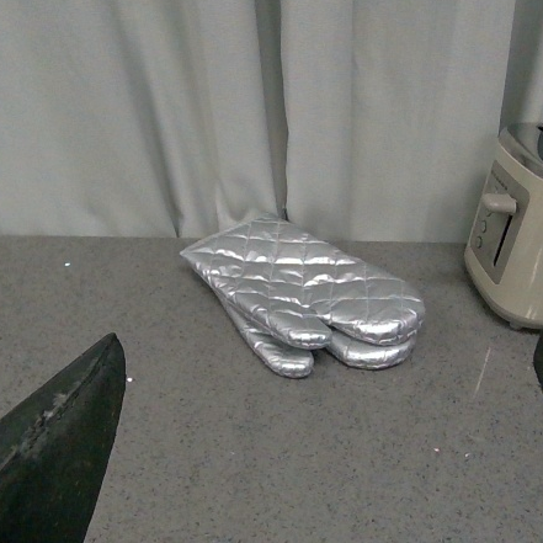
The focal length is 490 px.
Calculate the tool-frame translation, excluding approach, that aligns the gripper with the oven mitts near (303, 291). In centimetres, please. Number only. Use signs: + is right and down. 1.9, 24.1
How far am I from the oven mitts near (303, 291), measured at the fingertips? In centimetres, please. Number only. 44.5
